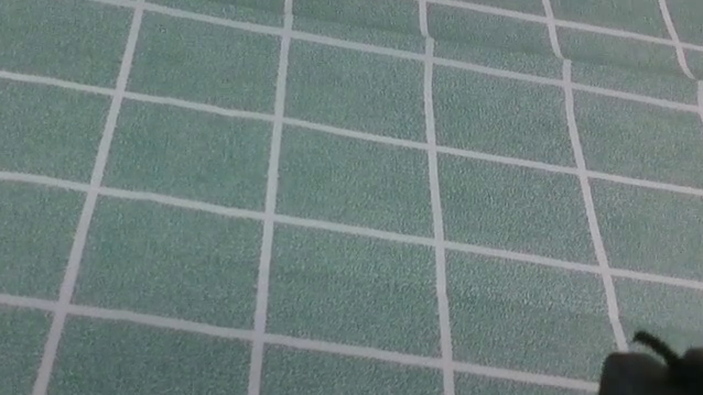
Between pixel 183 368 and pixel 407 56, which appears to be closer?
pixel 183 368

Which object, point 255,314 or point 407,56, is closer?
point 255,314

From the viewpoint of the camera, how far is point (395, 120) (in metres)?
0.31

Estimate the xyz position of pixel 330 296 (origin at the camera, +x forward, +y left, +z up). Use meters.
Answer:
(0.254, 0.006, -0.025)

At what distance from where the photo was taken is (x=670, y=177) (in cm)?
31.9

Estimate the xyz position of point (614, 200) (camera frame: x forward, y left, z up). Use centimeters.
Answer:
(30.5, -7.8, -0.1)

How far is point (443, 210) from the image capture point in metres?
0.28

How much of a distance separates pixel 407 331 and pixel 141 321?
67mm

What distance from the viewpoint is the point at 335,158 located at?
288mm

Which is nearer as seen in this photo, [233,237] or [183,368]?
[183,368]

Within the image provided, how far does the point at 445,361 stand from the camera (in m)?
0.25

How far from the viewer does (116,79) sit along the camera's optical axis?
11.33 inches

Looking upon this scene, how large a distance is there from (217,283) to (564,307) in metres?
0.09

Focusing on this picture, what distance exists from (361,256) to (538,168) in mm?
72

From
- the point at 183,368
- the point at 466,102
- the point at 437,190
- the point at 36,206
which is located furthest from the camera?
the point at 466,102

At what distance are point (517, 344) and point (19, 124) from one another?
0.14 meters

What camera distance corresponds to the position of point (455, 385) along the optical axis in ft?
0.81

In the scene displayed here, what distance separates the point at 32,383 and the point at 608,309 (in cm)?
15.2

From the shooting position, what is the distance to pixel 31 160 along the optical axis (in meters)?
0.26

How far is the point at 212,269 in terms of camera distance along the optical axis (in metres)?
0.25

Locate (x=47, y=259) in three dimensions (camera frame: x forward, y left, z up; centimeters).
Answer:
(24.0, 7.4, -1.5)

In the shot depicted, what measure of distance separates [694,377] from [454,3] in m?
0.26

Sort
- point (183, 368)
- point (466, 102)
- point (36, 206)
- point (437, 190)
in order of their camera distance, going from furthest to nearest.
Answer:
point (466, 102) → point (437, 190) → point (36, 206) → point (183, 368)
